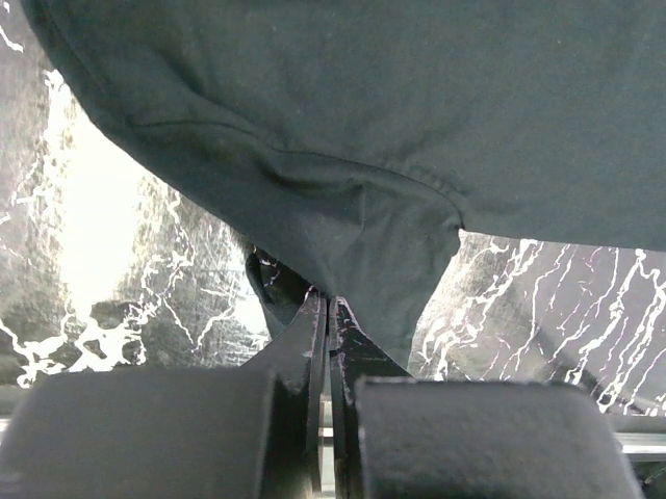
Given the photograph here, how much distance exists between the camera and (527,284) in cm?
33.1

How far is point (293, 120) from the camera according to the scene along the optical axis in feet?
0.770

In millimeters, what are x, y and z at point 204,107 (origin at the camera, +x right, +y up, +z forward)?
(-69, 78, 215)

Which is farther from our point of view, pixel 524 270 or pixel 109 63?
pixel 524 270

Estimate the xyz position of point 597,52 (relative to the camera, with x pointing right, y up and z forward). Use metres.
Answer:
(0.180, 0.138, 0.275)

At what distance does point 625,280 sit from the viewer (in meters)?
0.363

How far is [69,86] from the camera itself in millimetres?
197

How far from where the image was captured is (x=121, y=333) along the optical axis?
0.251 metres

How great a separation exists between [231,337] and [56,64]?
7.08 inches

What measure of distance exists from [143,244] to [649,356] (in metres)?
0.484

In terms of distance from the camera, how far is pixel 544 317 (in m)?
0.350

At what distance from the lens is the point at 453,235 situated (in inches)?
11.35

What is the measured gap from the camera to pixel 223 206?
23.3 centimetres

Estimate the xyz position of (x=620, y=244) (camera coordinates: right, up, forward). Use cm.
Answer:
(24.4, 0.7, 34.3)

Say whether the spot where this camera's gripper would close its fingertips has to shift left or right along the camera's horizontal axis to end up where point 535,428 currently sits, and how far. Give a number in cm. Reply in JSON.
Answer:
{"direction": "right", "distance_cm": 1.8}

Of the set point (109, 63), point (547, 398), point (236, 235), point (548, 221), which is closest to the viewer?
point (547, 398)

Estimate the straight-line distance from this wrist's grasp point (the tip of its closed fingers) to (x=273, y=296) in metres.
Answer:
0.120

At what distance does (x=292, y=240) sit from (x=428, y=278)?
0.366ft

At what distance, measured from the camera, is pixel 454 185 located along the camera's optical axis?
27.7 cm

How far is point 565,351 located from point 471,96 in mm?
258

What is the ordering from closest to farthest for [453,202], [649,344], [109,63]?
[109,63]
[453,202]
[649,344]

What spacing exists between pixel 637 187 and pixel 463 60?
0.195 meters

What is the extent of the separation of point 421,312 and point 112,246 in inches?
8.39

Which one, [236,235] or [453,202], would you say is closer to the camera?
[236,235]

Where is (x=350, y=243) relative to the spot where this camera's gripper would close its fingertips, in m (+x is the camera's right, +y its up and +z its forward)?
(0.012, 0.025, 0.113)

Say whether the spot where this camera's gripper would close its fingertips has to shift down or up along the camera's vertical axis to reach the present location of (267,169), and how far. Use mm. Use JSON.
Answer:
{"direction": "up", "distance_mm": 68}

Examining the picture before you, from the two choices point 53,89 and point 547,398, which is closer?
point 547,398
